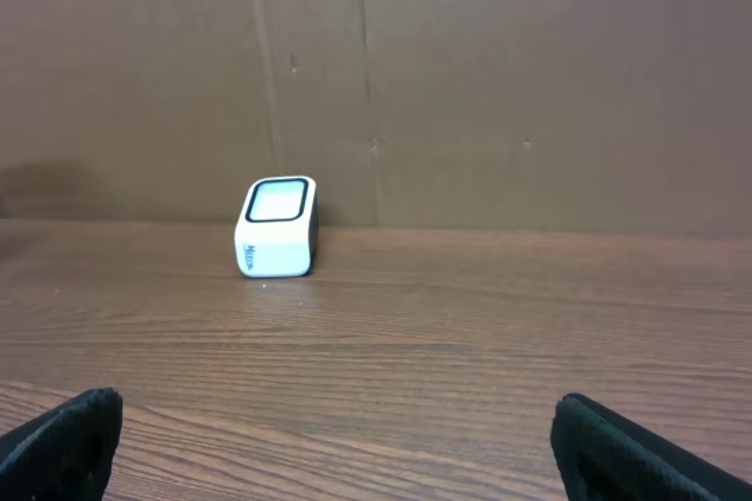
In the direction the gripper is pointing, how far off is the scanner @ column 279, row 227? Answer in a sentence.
Depth-wise, along the approach, the scanner @ column 279, row 227 lies in front of the fingers by 416 mm.

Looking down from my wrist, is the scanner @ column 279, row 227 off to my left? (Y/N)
Y

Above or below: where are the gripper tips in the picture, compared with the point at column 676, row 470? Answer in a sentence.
The gripper tips appear above the point at column 676, row 470 in the picture.

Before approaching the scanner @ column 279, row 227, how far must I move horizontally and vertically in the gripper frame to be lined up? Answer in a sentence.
In the gripper's own frame, pointing the fingers straight at the scanner @ column 279, row 227 calls for a shift of 72 mm to the left and 124 mm down.

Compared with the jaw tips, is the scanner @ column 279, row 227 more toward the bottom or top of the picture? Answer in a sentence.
The scanner @ column 279, row 227 is closer to the top edge than the jaw tips.

